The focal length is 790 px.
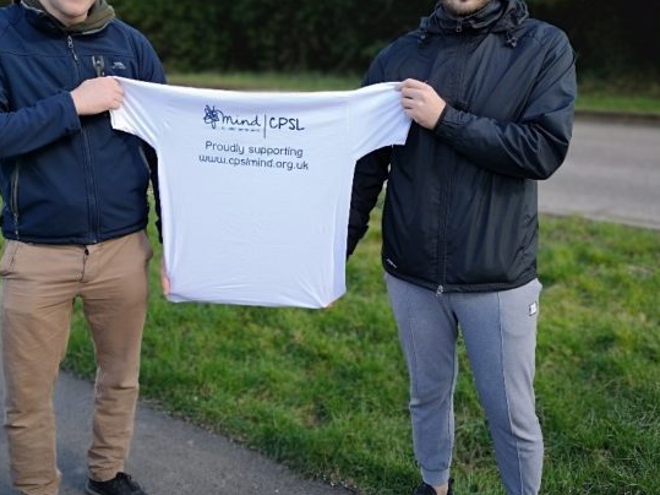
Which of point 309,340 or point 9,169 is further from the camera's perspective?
point 309,340

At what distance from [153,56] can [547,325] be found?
290 cm

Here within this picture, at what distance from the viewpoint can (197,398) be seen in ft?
14.1

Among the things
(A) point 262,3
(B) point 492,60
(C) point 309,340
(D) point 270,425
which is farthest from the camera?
(A) point 262,3

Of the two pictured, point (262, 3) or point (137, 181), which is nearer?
point (137, 181)

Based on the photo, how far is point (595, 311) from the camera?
512cm

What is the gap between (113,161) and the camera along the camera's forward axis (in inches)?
120

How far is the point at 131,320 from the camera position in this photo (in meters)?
3.30

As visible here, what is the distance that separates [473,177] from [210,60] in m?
22.8

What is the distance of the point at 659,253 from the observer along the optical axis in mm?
6245

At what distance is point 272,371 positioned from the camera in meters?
4.49

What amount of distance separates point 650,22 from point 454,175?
17.8 m

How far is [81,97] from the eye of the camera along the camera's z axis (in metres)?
2.86

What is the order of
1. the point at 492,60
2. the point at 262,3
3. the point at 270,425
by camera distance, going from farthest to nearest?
the point at 262,3 → the point at 270,425 → the point at 492,60

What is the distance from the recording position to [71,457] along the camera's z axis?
3870mm

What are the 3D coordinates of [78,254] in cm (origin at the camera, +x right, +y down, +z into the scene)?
(-98, 3, 305)

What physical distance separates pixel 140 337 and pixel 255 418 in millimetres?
966

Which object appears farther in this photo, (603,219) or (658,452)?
(603,219)

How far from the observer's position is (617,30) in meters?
18.8

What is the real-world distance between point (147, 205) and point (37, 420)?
98 centimetres

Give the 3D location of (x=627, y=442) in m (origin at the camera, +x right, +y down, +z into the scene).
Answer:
(1.35, 0.89, 3.71)

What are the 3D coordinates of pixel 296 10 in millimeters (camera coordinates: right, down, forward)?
(-968, -6895, 23031)

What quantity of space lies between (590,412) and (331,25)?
20039 millimetres
